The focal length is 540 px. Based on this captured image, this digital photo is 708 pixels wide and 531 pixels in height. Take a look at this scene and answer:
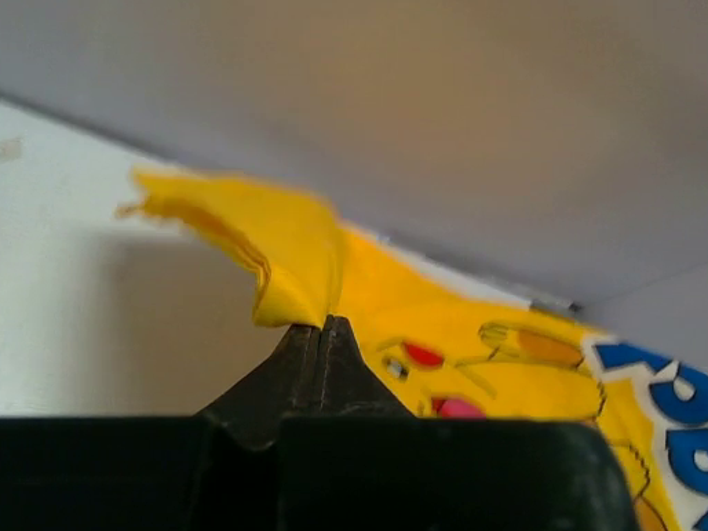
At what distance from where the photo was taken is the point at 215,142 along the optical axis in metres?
0.581

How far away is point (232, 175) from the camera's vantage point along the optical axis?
0.630 meters

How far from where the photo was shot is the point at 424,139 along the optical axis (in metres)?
0.568

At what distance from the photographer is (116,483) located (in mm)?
32

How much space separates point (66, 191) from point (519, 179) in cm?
48.6

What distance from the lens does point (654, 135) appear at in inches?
21.78

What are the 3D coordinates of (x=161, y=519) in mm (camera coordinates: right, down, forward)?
(-12, 16, 33)

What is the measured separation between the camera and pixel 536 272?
2.711ft

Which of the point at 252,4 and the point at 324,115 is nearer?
the point at 252,4

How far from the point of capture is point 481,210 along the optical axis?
683mm

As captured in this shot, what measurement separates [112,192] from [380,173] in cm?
29.0

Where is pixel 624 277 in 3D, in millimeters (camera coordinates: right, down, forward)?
(414, 19, 831)

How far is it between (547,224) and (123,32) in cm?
53.4

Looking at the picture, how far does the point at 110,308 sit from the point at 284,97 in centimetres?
26.0

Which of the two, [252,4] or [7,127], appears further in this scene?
[7,127]

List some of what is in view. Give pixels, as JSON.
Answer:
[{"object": "cloth", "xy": [492, 359]}]

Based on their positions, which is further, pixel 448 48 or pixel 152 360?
pixel 152 360

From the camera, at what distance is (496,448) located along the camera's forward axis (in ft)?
0.109
